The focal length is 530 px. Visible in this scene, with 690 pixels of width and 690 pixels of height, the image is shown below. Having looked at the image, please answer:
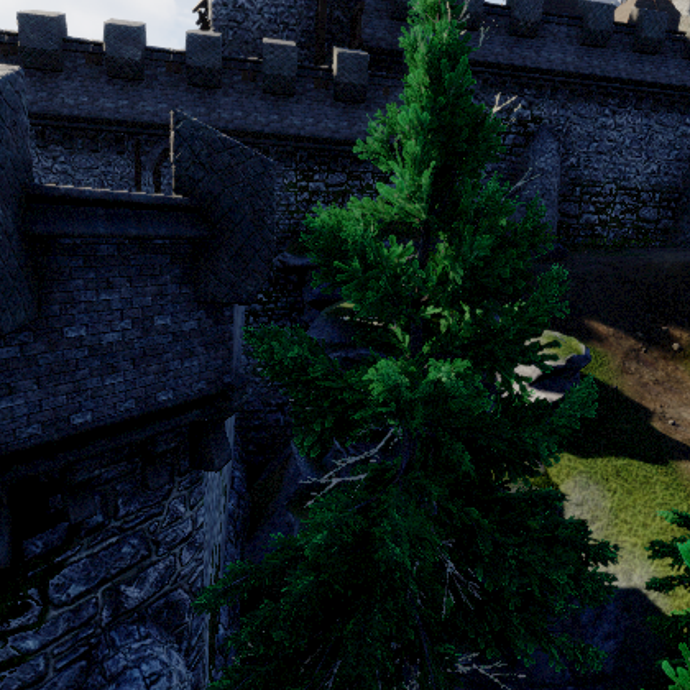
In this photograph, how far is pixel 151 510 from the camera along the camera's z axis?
24.3ft

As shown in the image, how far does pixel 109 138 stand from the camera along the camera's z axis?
22178 millimetres

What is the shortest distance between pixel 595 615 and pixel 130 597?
9422 mm

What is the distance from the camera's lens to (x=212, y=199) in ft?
21.5

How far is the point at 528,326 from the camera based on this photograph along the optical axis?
21.2 ft

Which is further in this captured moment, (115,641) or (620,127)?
(620,127)

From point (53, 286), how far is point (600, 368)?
16.1 m

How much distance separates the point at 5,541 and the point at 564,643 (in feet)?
23.2

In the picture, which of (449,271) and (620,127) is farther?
(620,127)

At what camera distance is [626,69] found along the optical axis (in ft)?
89.9

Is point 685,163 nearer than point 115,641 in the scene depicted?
No

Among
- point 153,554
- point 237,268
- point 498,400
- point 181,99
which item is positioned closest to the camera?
point 237,268

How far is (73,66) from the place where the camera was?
2097 centimetres

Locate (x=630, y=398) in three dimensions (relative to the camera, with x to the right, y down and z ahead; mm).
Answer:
(8474, 1602, 15480)

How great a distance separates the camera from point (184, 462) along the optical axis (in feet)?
25.4

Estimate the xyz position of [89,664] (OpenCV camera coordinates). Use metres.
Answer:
(-3.42, 4.29, 7.00)

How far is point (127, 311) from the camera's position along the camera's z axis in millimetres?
6045

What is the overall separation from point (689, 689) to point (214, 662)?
1174cm

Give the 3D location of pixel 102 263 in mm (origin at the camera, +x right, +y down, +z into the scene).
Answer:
(-2606, -869, 5713)

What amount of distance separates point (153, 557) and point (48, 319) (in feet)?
13.2

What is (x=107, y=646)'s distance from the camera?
23.2ft

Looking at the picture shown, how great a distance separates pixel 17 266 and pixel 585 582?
7025 millimetres

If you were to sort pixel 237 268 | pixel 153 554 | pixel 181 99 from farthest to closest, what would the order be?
pixel 181 99 → pixel 153 554 → pixel 237 268
